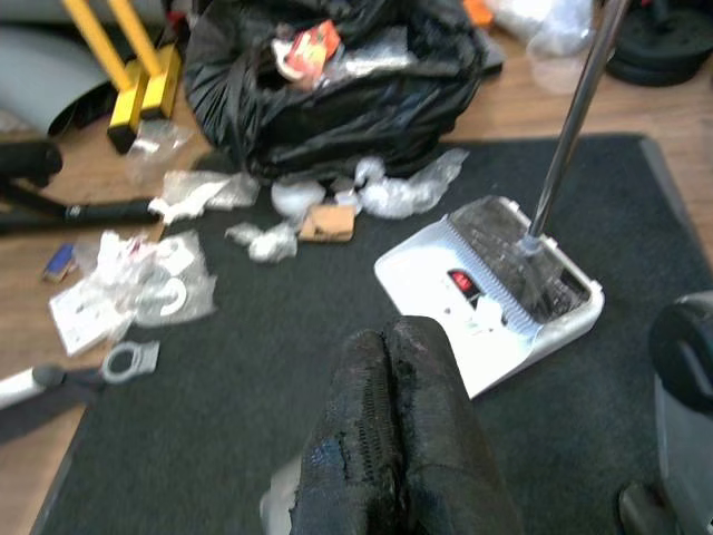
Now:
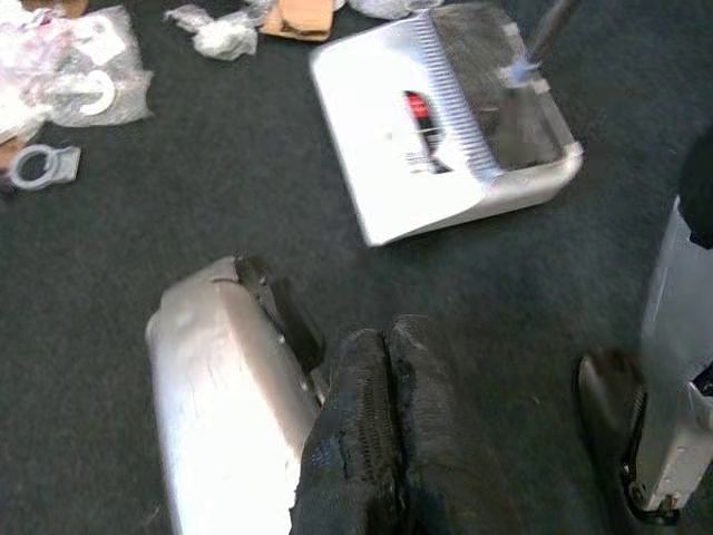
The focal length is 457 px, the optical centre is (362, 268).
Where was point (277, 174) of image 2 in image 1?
[323, 349]
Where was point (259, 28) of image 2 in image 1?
[297, 234]
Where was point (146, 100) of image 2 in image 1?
[212, 298]
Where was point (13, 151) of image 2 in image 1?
[105, 349]
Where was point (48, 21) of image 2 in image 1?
[138, 247]
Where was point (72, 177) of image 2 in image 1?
[153, 368]
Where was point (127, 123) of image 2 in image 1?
[197, 318]
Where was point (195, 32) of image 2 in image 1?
[249, 243]
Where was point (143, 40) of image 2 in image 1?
[207, 252]
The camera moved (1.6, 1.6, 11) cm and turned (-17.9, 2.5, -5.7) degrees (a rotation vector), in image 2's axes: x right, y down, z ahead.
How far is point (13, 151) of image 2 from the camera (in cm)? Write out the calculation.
Match in image 1: (105, 349)
Lens distortion: small
With the camera's turn undone = (105, 349) rotated by (17.9, -2.5, 5.7) degrees = (78, 178)
Parallax in x = 78 - 13 = 65 px
Pixels from centre = 78 - 362 = -284 px
Depth = (focal length × move right - pixels from centre × move ahead) / parallax = (457 × 1.6 - (-284) × 11) / 65 = (731.2 - (-3124)) / 65 = 3855.2 / 65 = 59.3 cm
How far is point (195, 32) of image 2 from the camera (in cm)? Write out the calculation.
Match in image 1: (249, 243)
Lens distortion: small
With the camera's turn undone = (249, 243) rotated by (17.9, -2.5, 5.7) degrees = (229, 78)
Parallax in y = 78 - 32 = 46 px
Pixels from centre = 78 - 268 = -190 px
Depth = (focal length × move down - pixels from centre × move ahead) / parallax = (457 × 1.6 - (-190) × 11) / 46 = (731.2 - (-2090)) / 46 = 2821.2 / 46 = 61.3 cm
